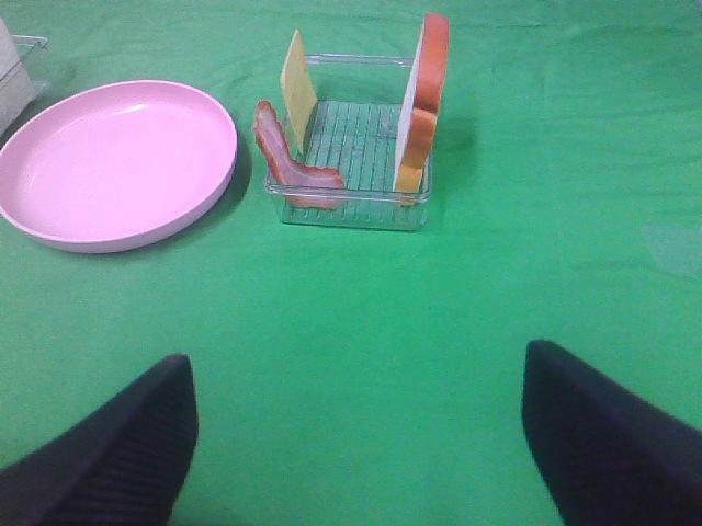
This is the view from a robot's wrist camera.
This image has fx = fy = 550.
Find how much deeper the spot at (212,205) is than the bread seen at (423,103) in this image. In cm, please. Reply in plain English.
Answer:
The spot at (212,205) is 7.2 centimetres farther back.
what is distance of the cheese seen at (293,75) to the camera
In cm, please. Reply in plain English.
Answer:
It's roughly 50.0 centimetres from the lens.
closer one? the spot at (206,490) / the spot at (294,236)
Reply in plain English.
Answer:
The spot at (206,490) is closer.
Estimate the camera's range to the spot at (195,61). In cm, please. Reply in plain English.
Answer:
It's roughly 61.8 centimetres from the lens.
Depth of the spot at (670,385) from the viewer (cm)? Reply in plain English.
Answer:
Its depth is about 36.9 centimetres.
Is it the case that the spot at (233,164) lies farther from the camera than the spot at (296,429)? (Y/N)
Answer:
Y
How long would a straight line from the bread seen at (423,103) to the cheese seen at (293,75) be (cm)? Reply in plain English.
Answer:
It's about 15.6 centimetres.
